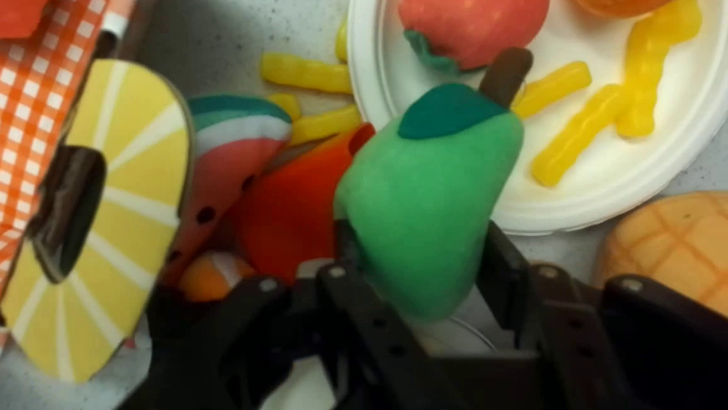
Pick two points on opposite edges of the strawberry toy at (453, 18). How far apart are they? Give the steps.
True size ~ 5.1 cm
Edge pixels: (400, 18), (545, 18)
Size in the image = 545 - 400 = 145 px
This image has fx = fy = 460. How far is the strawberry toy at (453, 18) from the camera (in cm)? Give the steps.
Distance = focal length * true size / size in the image = 460 * 5.1 / 145 = 16.2 cm
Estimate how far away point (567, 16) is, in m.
0.203
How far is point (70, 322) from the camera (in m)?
0.108
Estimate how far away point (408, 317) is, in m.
0.154
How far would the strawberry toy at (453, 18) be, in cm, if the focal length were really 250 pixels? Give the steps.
Distance = focal length * true size / size in the image = 250 * 5.1 / 145 = 8.8 cm
